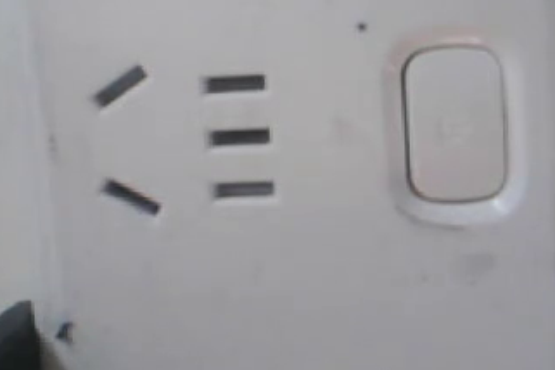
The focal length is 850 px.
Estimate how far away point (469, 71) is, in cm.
8.5
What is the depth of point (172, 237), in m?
0.093
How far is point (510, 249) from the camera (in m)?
0.087
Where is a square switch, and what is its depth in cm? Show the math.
Position in the image: (455, 125)
Edge pixels: (451, 45), (458, 202)
Size in the image = sqrt((458 - 451)**2 + (202 - 45)**2) = 157 px
True size ~ 1.6 cm
Distance = focal length * true size / size in the image = 850 * 1.6 / 157 = 8.7 cm
